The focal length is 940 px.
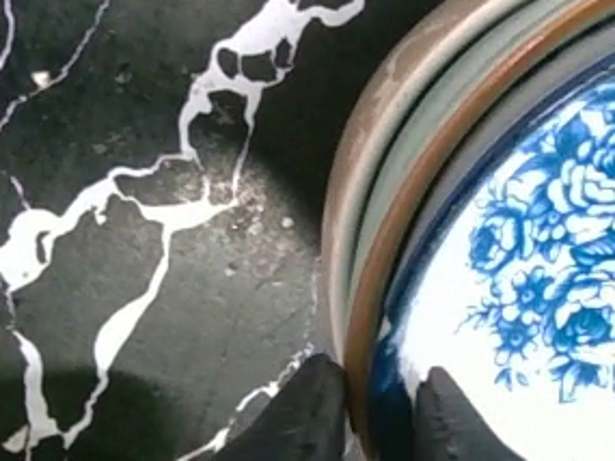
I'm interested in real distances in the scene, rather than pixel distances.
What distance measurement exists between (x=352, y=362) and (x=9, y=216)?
0.348 ft

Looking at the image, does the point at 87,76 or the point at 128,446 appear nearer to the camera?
the point at 87,76

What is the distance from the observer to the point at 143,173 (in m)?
0.21

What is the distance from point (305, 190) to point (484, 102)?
0.10 m

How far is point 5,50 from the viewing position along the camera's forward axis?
0.638 ft

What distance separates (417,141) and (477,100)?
0.040 ft

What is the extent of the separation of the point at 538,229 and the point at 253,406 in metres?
0.10

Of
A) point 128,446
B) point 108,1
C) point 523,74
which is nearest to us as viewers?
point 523,74

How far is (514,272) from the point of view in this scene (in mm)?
170

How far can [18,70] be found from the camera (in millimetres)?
196

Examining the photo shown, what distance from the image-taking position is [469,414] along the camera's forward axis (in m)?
0.12

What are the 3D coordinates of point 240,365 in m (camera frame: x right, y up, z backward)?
(-0.016, -0.033, -0.231)

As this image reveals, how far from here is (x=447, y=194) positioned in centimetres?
12.1

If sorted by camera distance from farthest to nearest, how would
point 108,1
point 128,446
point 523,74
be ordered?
1. point 128,446
2. point 108,1
3. point 523,74

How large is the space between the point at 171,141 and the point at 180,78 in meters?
0.01

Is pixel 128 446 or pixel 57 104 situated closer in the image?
pixel 57 104

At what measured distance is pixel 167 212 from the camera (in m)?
0.21

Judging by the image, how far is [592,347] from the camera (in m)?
0.18

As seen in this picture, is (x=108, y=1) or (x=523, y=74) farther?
(x=108, y=1)

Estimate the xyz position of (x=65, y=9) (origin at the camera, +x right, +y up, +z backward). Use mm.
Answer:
(-48, 44, -194)

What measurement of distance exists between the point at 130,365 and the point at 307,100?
7.6cm

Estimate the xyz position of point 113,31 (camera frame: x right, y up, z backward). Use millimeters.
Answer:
(-39, 41, -197)

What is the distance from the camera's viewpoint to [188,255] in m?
0.22
